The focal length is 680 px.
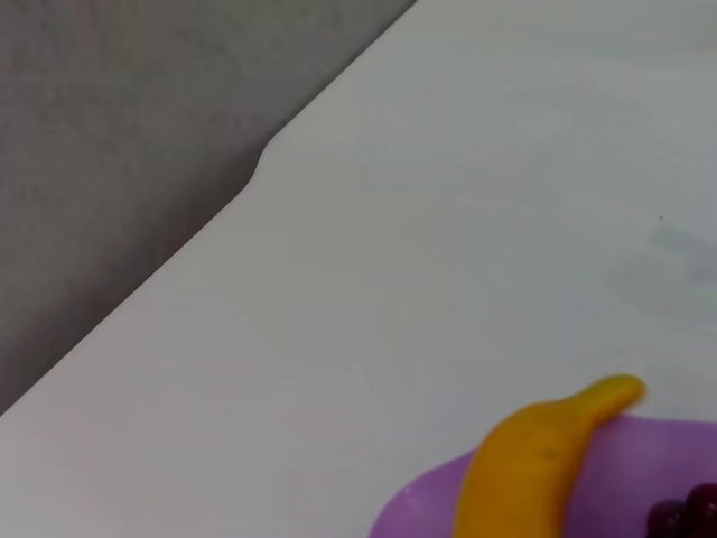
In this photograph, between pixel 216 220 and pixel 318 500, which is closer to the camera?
pixel 318 500

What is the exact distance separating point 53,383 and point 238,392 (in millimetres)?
157

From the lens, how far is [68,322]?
1.719 feet

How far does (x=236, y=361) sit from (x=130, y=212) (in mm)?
168

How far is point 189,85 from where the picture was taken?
0.52m

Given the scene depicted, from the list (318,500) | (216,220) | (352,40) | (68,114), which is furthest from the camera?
(352,40)

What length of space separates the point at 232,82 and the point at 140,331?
0.677ft

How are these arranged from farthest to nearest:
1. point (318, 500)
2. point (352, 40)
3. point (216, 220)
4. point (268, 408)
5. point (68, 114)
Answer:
point (352, 40) → point (216, 220) → point (68, 114) → point (268, 408) → point (318, 500)

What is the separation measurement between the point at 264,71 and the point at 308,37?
0.166 ft

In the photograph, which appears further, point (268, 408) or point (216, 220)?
point (216, 220)

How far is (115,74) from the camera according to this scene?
47.5 cm

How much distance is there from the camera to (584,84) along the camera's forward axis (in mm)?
472

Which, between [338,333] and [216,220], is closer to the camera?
[338,333]

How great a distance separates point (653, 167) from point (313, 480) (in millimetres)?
264

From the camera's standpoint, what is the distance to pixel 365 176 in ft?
1.63

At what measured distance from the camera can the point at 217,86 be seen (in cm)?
53.2

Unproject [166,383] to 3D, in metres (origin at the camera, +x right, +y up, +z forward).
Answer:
(-0.119, -0.072, 0.441)

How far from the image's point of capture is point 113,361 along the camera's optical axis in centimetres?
47.4

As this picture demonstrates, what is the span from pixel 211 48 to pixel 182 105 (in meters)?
0.05

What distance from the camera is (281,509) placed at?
353 mm

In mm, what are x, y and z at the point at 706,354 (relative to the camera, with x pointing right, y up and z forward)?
(165, -38, 320)

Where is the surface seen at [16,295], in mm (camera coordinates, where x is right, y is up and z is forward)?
(-237, -16, 488)

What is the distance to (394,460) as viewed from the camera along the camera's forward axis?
13.60 inches
